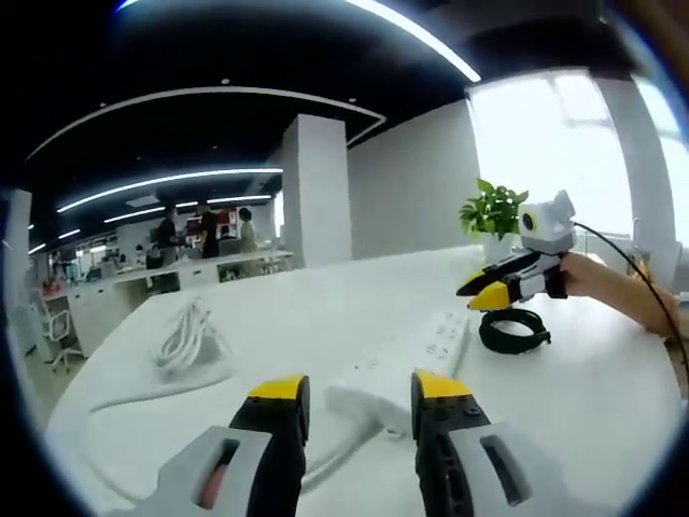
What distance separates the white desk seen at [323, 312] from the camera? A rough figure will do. That's 0.42 m.
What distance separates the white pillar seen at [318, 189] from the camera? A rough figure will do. That's 2.58 m.
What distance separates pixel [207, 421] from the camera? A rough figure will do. That's 0.14 m.
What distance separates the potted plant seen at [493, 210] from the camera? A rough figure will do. That's 0.82 m.
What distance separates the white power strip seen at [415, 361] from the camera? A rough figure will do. That's 0.19 m.
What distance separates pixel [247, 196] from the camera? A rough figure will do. That's 4.36 m.
